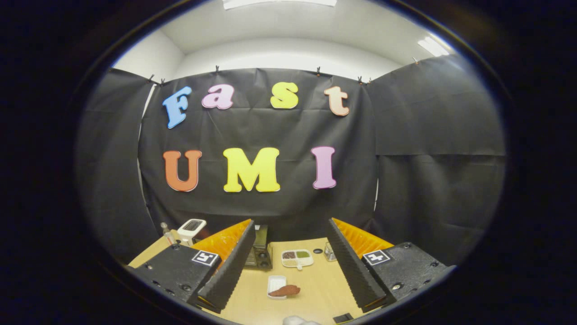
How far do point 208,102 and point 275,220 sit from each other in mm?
1016

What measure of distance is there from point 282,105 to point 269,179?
552mm

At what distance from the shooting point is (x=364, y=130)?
37.17 inches

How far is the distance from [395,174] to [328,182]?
0.471m

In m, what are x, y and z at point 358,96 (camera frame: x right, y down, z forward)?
(0.522, -0.621, 0.940)

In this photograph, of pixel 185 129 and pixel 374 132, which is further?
pixel 374 132

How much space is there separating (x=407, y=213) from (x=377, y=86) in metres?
1.068

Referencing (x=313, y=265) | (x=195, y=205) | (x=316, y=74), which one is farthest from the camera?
(x=316, y=74)

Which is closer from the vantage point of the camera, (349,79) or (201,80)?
(201,80)

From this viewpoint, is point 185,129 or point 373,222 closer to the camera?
point 185,129

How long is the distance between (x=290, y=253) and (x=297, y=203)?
1.198 ft

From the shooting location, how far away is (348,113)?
933mm

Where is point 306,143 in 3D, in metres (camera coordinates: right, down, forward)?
(0.086, -0.153, 0.910)

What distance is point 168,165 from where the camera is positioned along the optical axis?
2.388 feet

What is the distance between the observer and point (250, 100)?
853 millimetres

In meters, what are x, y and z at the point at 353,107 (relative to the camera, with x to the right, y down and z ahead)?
(0.454, -0.492, 0.933)

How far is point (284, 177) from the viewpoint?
886 mm

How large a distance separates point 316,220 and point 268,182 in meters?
0.426

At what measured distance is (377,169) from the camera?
948mm

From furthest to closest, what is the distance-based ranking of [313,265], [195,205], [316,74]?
[316,74] → [195,205] → [313,265]

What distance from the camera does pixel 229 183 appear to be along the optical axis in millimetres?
829

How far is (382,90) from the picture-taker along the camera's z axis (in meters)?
0.778

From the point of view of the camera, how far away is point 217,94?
2.639 feet
